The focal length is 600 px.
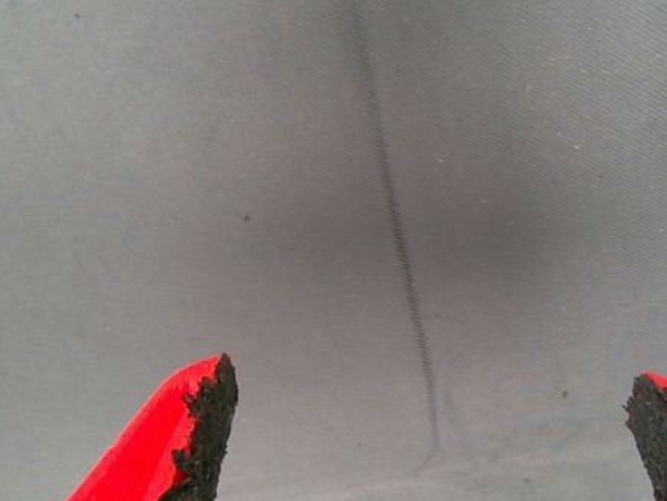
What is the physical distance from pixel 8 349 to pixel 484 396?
6.54 inches

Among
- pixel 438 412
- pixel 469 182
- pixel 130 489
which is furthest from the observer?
pixel 438 412

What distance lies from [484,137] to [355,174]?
0.039 metres

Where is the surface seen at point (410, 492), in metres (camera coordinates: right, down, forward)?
(0.031, 0.098, 0.240)

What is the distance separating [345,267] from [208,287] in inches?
1.76

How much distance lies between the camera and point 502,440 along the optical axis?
0.226 m

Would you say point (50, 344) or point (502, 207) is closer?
point (502, 207)

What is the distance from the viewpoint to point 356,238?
0.610ft

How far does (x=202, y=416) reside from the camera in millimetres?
82

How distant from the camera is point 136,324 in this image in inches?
8.02

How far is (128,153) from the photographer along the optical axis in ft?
0.575

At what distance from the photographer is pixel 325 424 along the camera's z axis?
0.224 m

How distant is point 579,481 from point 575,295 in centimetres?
9.1

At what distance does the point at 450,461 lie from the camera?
9.12 inches

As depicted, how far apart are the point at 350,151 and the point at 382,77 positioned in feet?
0.075

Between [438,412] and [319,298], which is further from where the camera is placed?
[438,412]

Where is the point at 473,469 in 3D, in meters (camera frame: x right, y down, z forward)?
(0.055, 0.086, 0.233)

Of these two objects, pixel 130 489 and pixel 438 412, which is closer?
pixel 130 489

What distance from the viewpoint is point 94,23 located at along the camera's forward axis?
15.9 cm

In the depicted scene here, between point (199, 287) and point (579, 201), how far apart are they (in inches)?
4.82

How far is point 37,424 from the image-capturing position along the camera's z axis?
8.92 inches

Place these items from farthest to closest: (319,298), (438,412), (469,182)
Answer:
(438,412)
(319,298)
(469,182)

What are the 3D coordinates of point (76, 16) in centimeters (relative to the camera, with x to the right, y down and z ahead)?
(-6.6, -6.0, 15.8)
